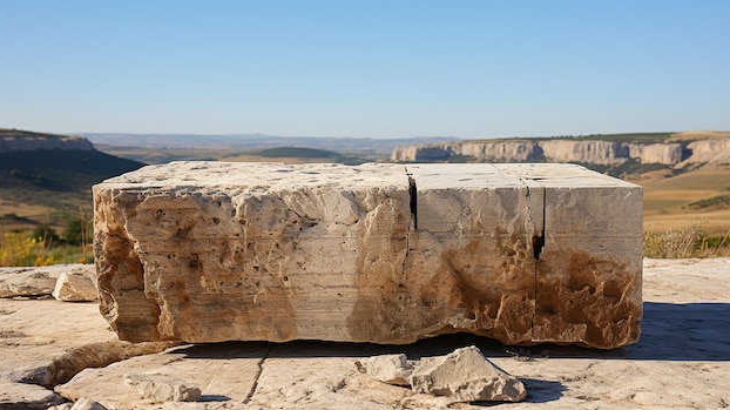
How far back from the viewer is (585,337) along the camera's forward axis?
4.14m

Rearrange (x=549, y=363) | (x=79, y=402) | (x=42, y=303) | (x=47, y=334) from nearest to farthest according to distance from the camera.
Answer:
(x=79, y=402) < (x=549, y=363) < (x=47, y=334) < (x=42, y=303)

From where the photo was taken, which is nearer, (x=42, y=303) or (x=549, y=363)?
(x=549, y=363)

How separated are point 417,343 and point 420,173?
3.61ft

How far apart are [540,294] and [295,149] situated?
74470mm

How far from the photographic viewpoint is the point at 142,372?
12.6 ft

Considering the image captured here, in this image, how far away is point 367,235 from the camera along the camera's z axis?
4066mm

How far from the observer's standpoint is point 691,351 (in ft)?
13.8

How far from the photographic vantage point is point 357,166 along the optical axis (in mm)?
5117

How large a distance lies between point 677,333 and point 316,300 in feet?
7.90

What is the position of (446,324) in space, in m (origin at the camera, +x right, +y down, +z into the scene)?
(0.48, 0.70, 4.16)

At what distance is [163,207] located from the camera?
406cm

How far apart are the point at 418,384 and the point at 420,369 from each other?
9 centimetres

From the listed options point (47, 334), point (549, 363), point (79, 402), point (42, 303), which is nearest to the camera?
point (79, 402)

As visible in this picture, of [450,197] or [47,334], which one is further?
[47,334]

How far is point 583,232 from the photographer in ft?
13.2

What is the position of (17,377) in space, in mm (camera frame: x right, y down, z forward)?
(-1870, 927, 3798)

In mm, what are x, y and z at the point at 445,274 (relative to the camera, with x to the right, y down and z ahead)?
(465, 401, 4095)

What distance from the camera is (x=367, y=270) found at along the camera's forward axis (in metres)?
4.10

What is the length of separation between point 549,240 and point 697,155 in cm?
6677

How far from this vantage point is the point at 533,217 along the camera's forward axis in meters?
4.02

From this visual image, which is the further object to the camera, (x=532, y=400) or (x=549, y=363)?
(x=549, y=363)

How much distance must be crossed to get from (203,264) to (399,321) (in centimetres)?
120
